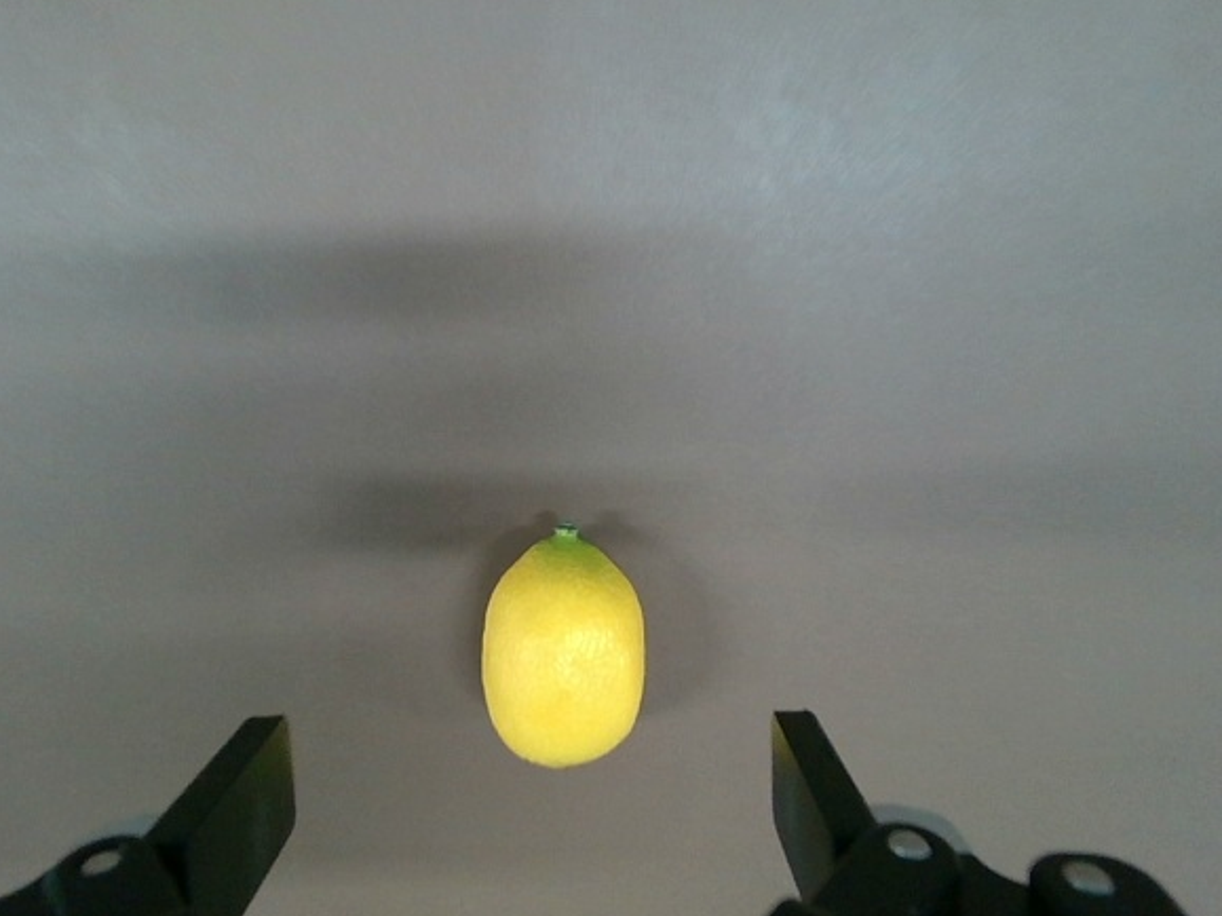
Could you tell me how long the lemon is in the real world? approx. 88 millimeters
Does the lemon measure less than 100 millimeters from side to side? yes
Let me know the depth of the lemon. approx. 278 millimeters
